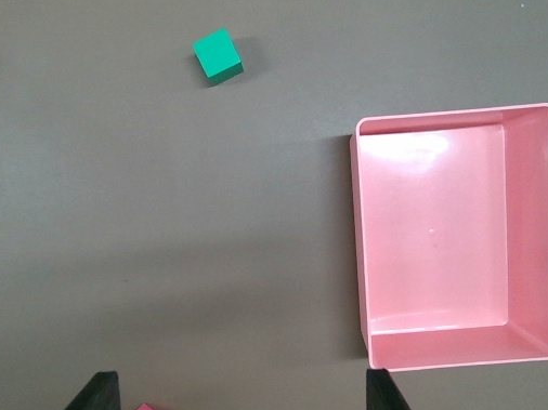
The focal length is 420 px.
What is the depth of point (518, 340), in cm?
58.0
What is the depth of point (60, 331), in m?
0.638
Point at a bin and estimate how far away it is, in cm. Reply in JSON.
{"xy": [442, 233], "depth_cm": 61.4}
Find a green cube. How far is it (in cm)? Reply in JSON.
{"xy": [217, 55], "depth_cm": 54.8}
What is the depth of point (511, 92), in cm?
59.2
